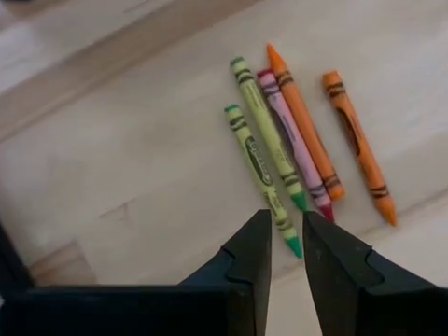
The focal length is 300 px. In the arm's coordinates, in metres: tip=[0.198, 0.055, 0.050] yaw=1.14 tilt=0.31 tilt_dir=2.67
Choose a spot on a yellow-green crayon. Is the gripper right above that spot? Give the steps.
Yellow-green crayon: at (262, 177)
Spot straight below the gripper: (277, 200)
Gap right in the image ≈ -0.008 m
Gap up in the image ≈ 0.014 m
Image right, in the arm's axes = (cos(yaw), sin(yaw)) = (cos(1.14), sin(1.14)) = (0.418, 0.909)
Image up, in the arm's axes = (-sin(yaw), cos(yaw)) = (-0.909, 0.418)
Move = gap right × image right + gap up × image up = -0.008 × (0.418, 0.909) + 0.014 × (-0.909, 0.418) = (-0.016, -0.001) m
New position = tip + move = (0.198, 0.055) + (-0.016, -0.001) = (0.182, 0.054) m
Length of the move = √((-0.016)² + (-0.001)²) = 0.016 m
Lined up (within 0.02 m)? 0.016 < 0.02, so yes
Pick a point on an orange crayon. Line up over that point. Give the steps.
Orange crayon: at (330, 80)
Spot straight below the gripper: (277, 200)
Gap right in the image ≈ 0.029 m
Gap up in the image ≈ 0.066 m
Image right, in the arm's axes = (cos(yaw), sin(yaw)) = (cos(1.14), sin(1.14)) = (0.418, 0.909)
Image up, in the arm's axes = (-sin(yaw), cos(yaw)) = (-0.909, 0.418)
Move = gap right × image right + gap up × image up = 0.029 × (0.418, 0.909) + 0.066 × (-0.909, 0.418) = (-0.048, 0.054) m
New position = tip + move = (0.198, 0.055) + (-0.048, 0.054) = (0.150, 0.109) m
Length of the move = √((-0.048)² + 0.054²) = 0.072 m
Already lined up (within 0.02 m)? 0.072 ≥ 0.02, so no
